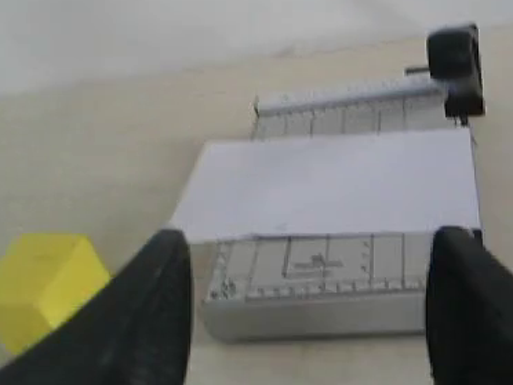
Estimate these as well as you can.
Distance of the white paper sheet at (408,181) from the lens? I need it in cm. 48.9 centimeters
